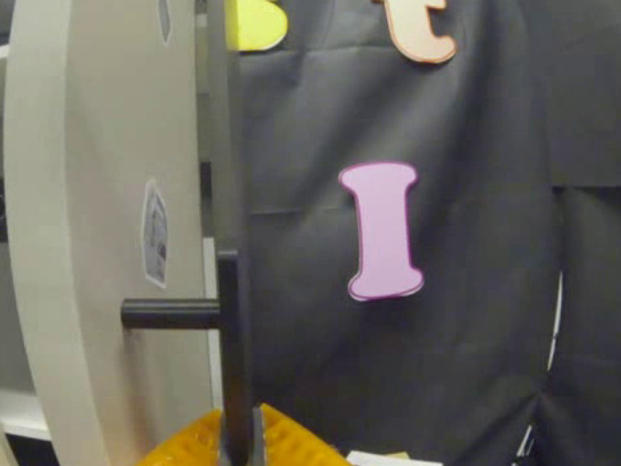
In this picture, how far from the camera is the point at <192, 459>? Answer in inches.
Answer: 3.9
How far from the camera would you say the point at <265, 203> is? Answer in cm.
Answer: 88.0
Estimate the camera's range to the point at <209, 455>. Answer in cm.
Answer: 10.3
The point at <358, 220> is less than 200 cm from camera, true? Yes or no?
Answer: Yes.
